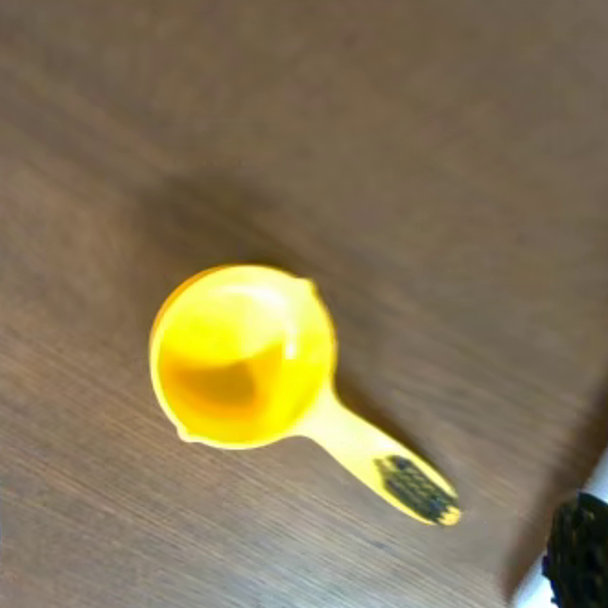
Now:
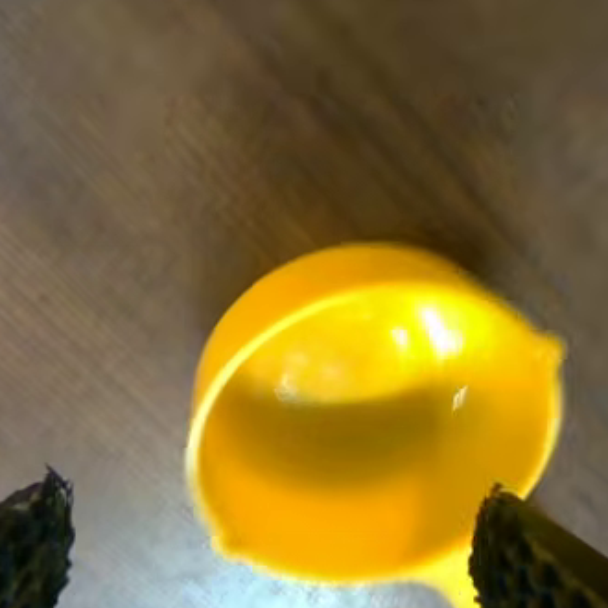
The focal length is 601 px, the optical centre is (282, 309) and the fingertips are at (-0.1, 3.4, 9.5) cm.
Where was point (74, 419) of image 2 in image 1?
[91, 416]
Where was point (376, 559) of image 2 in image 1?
[271, 428]
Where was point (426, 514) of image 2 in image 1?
[291, 399]
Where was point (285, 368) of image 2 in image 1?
[198, 350]
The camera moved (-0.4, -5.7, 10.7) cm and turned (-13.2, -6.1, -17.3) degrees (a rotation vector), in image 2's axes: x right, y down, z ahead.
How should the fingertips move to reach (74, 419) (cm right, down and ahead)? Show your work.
In image 1: (91, 416)
Lens distortion: small
Corrected for the turn = (91, 416) rotated by (13.2, 6.1, 17.3) degrees = (158, 227)
Disparity in y = 227 - 419 = -192 px
Pixels from centre = 227 - 309 = -82 px
Depth = (focal length * move down - pixels from centre * move ahead) / disparity = (601 * (-5.7) - (-82) * 10.7) / (-192) = (-3425.7 - (-877.4)) / (-192) = -2548.3 / (-192) = 13.3 cm
Right of the camera = (x - centre x) * depth / focal length = (74 - 282) * 13.3 / 601 = -4.6 cm
Down from the camera = (y - centre y) * depth / focal length = (419 - 309) * 13.3 / 601 = 2.4 cm
Offset = (right, down, depth) - fingertips = (-4.6, 2.4, 13.3) - (-0.1, 3.4, 9.5) = (-4.5, -1.0, 3.8) cm
Would the fingertips close on that exact spot? no
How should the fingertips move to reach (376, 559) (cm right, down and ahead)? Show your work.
In image 1: (271, 428)
Lens distortion: small
Corrected for the turn = (271, 428) rotated by (13.2, 6.1, 17.3) degrees = (320, 291)
Disparity in y = 291 - 559 = -268 px
Pixels from centre = 291 - 309 = -18 px
Depth = (focal length * move down - pixels from centre * move ahead) / disparity = (601 * (-5.7) - (-18) * 10.7) / (-268) = (-3425.7 - (-192.6)) / (-268) = -3233.1 / (-268) = 12.1 cm
Right of the camera = (x - centre x) * depth / focal length = (376 - 282) * 12.1 / 601 = 1.9 cm
Down from the camera = (y - centre y) * depth / focal length = (559 - 309) * 12.1 / 601 = 5.0 cm
Offset = (right, down, depth) - fingertips = (1.9, 5.0, 12.1) - (-0.1, 3.4, 9.5) = (2.0, 1.6, 2.6) cm
Would the fingertips close on that exact spot? no
